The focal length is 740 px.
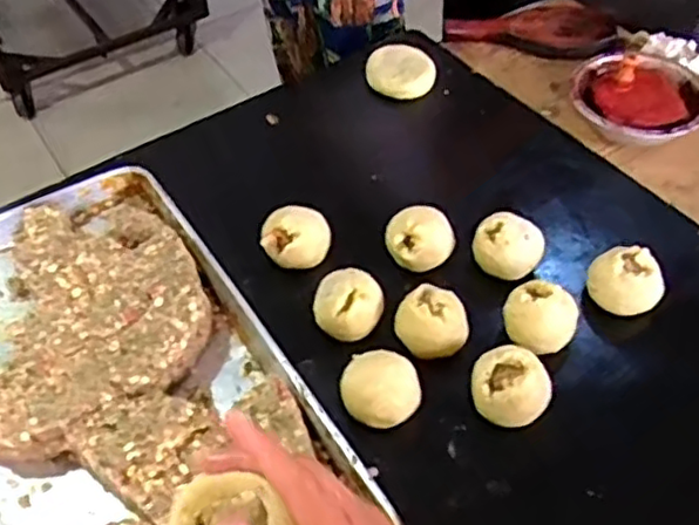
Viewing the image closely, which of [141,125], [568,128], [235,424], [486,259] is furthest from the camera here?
[141,125]

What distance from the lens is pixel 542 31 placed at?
1175 mm

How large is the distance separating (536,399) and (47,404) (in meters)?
0.473

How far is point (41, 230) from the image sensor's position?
33.95 inches

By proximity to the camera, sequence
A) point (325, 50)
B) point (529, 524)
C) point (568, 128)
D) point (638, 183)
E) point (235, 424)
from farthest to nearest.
1. point (325, 50)
2. point (568, 128)
3. point (638, 183)
4. point (529, 524)
5. point (235, 424)

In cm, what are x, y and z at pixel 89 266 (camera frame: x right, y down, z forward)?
(-29.0, 0.5, 82.5)

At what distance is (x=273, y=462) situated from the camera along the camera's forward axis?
347 millimetres

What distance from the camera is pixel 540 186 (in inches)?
36.67

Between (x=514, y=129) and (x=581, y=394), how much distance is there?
0.403 metres

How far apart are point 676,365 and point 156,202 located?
0.637 meters

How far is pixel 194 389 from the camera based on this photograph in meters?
0.783

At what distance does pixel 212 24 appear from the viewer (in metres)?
2.342

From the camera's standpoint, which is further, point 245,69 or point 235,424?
point 245,69

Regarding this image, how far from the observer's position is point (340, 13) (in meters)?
1.269

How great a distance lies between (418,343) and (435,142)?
17.32 inches

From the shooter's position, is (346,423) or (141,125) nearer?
(346,423)

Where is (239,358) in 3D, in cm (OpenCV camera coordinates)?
(-12.1, 10.5, 81.3)

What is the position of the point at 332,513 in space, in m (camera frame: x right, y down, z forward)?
(-0.008, 0.117, 0.343)

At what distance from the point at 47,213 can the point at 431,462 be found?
526mm

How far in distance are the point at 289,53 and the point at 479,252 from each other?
2.871 ft

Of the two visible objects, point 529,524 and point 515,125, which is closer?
point 529,524

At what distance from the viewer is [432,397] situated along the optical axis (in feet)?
2.485

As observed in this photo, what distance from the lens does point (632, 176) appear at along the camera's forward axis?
98.4 cm
